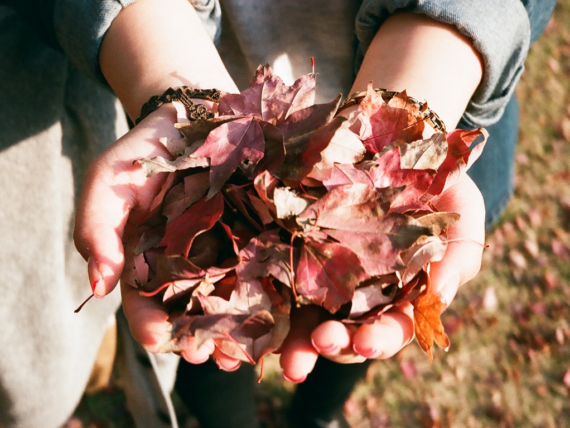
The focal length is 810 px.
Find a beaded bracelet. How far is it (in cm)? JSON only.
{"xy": [389, 96], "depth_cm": 50.7}
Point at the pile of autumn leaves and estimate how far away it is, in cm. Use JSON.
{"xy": [296, 217], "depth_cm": 45.9}
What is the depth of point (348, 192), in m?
0.463
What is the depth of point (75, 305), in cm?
72.7
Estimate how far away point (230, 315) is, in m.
0.465
